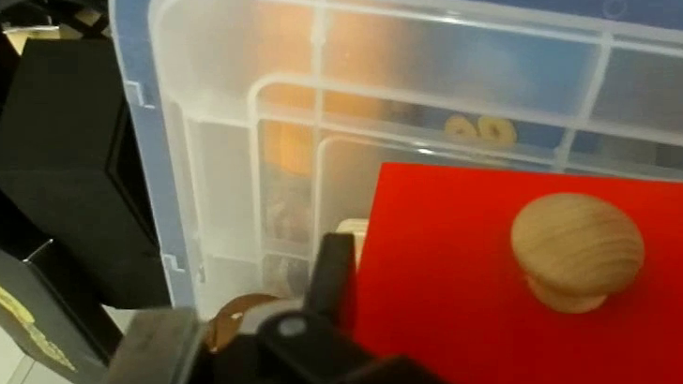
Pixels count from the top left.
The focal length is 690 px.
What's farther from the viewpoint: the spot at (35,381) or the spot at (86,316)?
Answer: the spot at (35,381)
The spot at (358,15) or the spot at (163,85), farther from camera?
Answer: the spot at (163,85)
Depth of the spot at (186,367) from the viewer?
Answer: 104mm
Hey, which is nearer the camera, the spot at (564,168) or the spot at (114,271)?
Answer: the spot at (564,168)
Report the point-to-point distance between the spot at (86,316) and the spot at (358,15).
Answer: 324mm
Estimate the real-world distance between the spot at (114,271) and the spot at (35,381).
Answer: 898mm
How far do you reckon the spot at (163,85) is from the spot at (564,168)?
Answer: 135mm
